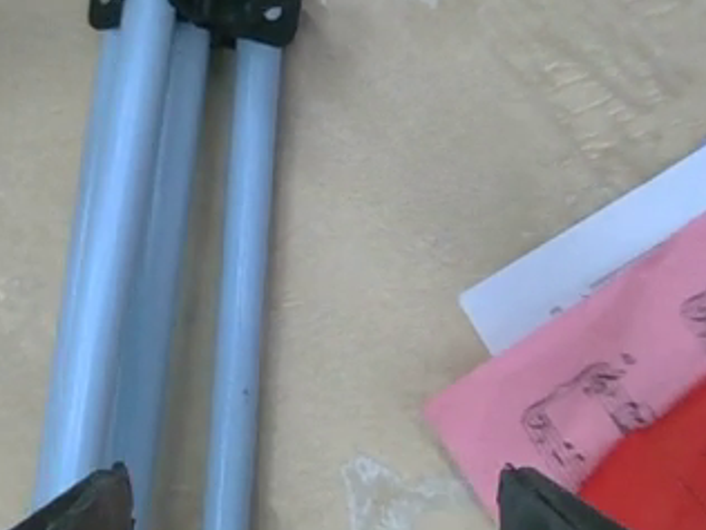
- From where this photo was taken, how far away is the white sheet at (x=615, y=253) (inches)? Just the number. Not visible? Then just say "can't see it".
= 10.8
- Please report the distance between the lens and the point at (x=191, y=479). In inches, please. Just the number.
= 11.5
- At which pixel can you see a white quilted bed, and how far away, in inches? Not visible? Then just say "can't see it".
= can't see it
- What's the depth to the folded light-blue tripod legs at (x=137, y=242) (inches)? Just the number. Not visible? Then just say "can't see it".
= 9.6
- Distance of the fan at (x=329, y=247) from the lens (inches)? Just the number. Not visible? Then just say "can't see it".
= can't see it
